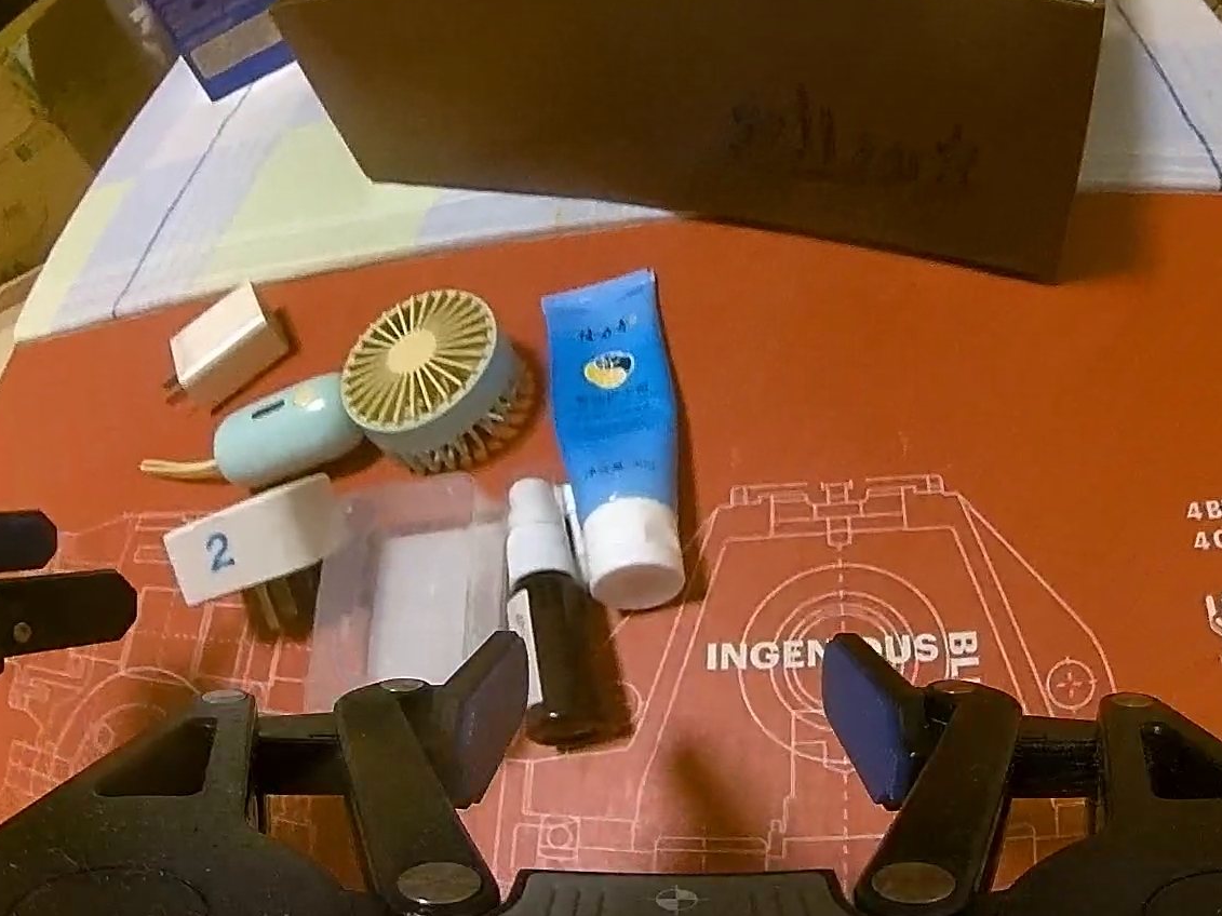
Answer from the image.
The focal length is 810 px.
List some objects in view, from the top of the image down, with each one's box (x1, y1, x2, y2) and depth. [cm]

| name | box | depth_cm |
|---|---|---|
| blue tube | [542, 269, 684, 609] | 27.9 |
| white power adapter | [165, 283, 292, 406] | 32.0 |
| handheld fan | [341, 288, 533, 473] | 26.5 |
| white power adapter | [163, 473, 347, 606] | 23.4 |
| clear plastic box | [305, 474, 507, 712] | 26.1 |
| dark spray bottle | [506, 479, 615, 747] | 22.8 |

